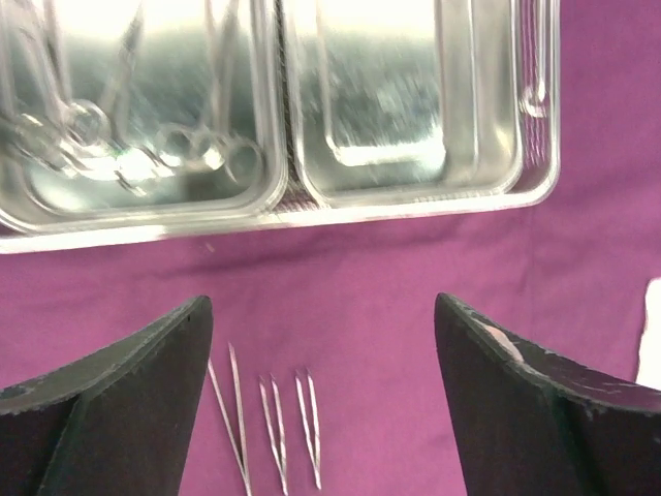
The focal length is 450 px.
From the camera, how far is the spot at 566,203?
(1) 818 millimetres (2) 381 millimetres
(2) 381 millimetres
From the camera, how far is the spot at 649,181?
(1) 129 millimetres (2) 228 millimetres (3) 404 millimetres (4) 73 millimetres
(3) 404 millimetres
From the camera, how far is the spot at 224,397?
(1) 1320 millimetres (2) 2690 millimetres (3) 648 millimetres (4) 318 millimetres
(4) 318 millimetres
